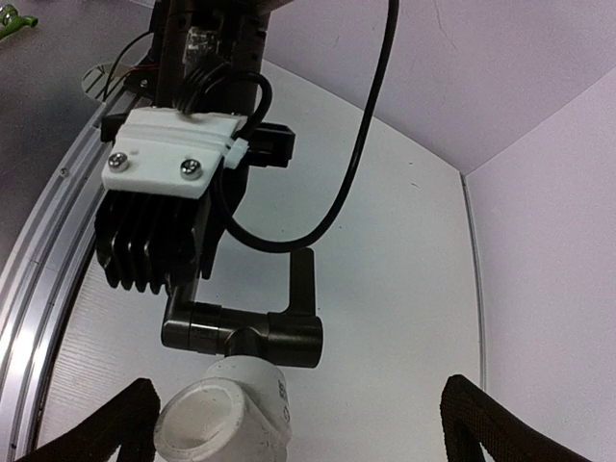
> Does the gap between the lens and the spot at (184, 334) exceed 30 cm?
No
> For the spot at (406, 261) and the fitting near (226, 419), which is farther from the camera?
spot at (406, 261)
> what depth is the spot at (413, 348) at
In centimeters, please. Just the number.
51.0
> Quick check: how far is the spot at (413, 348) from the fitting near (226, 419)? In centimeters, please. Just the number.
48.5
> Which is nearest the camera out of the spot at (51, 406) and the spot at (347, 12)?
spot at (51, 406)
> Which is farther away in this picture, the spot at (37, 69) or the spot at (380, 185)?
spot at (380, 185)
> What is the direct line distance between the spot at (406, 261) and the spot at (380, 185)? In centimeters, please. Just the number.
16.0
